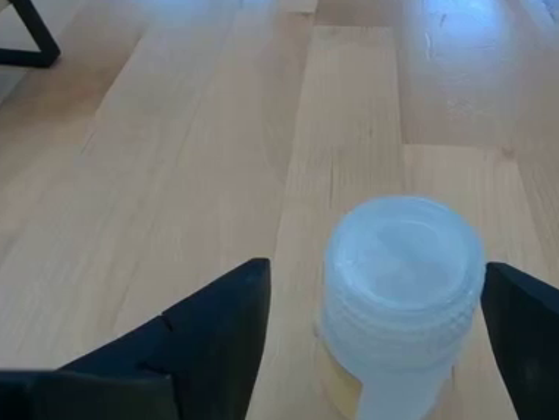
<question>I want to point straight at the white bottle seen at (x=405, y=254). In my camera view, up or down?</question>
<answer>Up</answer>
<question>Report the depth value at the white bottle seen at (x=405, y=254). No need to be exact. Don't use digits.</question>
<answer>Nine centimetres</answer>
